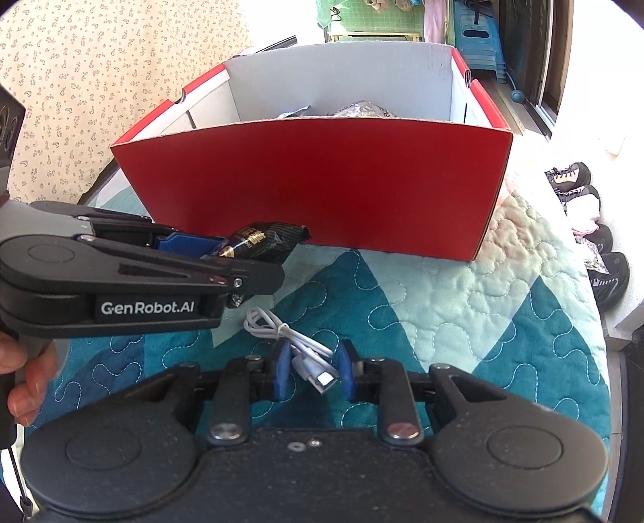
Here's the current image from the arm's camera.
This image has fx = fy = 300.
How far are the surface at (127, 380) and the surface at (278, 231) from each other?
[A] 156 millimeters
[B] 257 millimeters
A
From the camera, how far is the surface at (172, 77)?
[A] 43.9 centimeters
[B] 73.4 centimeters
B
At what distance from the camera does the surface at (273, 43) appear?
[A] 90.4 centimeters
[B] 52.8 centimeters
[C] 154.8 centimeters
C
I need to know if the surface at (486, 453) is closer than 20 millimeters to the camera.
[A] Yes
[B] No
B
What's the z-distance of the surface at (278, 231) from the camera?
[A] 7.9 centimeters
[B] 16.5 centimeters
B
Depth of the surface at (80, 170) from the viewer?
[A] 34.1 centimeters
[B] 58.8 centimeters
B
